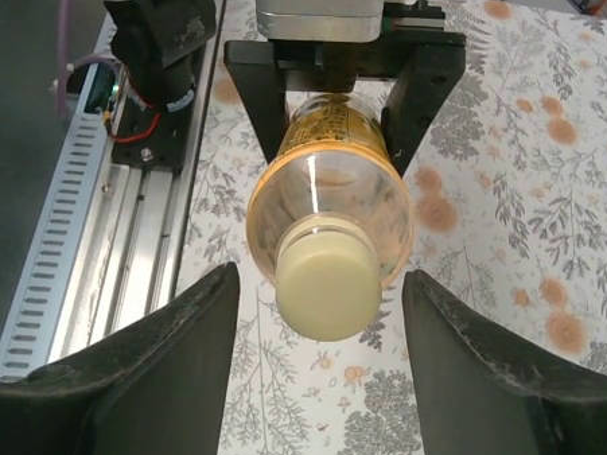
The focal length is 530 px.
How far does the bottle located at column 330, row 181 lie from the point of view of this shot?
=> 6.9 inches
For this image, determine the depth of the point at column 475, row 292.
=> 20.6 inches
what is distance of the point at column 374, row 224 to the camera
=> 6.9 inches
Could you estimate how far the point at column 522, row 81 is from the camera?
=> 26.4 inches
